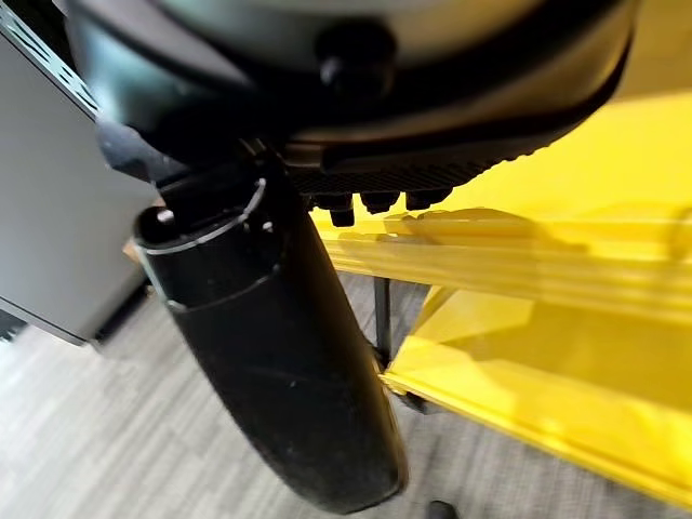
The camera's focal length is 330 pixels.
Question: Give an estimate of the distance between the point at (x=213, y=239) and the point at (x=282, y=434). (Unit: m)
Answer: ~0.046 meters

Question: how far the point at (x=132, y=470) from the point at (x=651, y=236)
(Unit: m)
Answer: ~1.449 meters

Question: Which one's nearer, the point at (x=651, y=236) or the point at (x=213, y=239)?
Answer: The point at (x=213, y=239)

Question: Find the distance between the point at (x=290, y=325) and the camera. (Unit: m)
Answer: ~0.064 meters

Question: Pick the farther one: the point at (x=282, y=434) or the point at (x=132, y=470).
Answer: The point at (x=132, y=470)

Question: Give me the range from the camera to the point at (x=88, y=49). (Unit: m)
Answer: ~0.048 meters

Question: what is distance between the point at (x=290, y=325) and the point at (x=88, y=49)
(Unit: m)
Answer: ~0.054 meters

